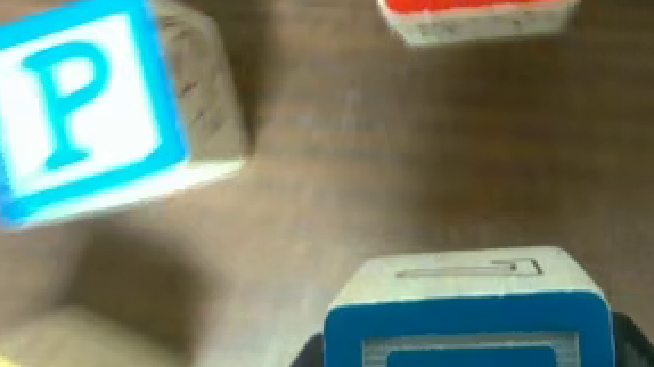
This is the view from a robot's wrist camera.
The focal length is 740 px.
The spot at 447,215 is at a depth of 14cm.
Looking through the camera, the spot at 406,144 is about 14cm away.
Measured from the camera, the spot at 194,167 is 12cm away.
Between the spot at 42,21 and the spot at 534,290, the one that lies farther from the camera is the spot at 42,21.
